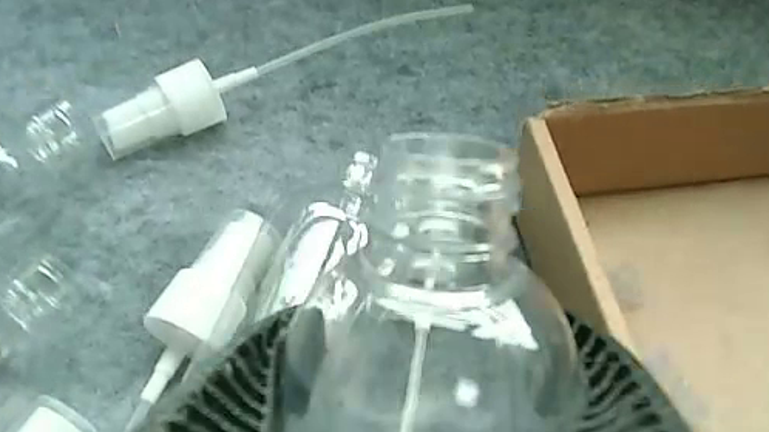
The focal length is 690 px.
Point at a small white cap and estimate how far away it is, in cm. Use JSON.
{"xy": [182, 104], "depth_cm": 23.8}
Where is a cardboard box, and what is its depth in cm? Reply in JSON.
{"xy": [714, 227], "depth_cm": 24.1}
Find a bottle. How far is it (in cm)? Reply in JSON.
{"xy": [433, 389], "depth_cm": 8.8}
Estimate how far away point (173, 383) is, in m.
0.195
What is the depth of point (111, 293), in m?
0.211
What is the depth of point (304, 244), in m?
0.207
